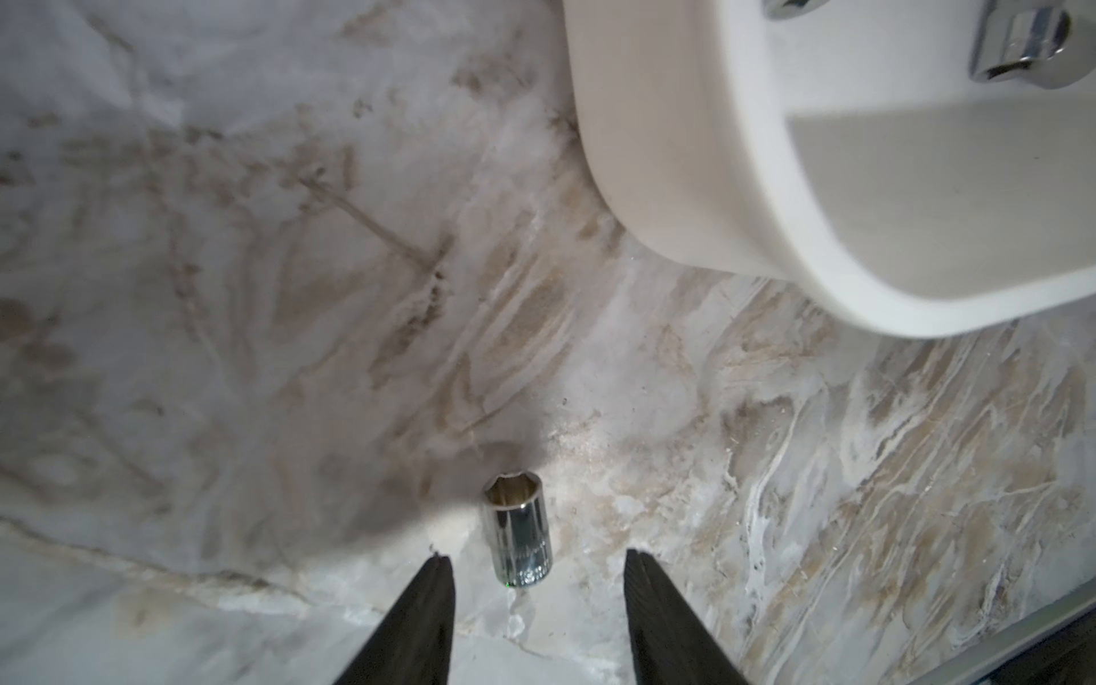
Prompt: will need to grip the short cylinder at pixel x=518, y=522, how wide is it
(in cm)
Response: About 1.8 cm

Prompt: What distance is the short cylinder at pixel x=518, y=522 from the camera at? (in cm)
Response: About 10.4 cm

